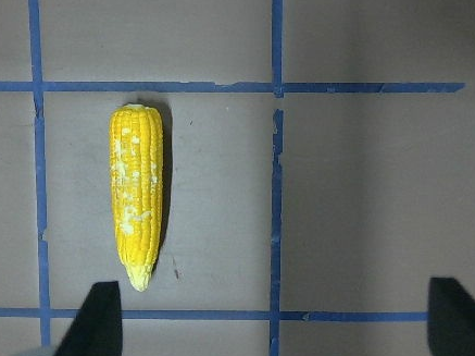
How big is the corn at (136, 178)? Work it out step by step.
Actual span ≈ 18.7 cm
Edges: (134, 104), (140, 290)
Span in the image = √((140 - 134)² + (290 - 104)²) = 186 px
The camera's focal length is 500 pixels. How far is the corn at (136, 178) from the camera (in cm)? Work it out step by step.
Depth = focal length × actual span / span in the image = 500 × 18.7 / 186 = 50.3 cm
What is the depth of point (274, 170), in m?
0.504
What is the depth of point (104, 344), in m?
0.128
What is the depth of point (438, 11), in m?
0.484
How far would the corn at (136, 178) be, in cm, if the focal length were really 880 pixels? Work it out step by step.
Depth = focal length × actual span / span in the image = 880 × 18.7 / 186 = 88.5 cm
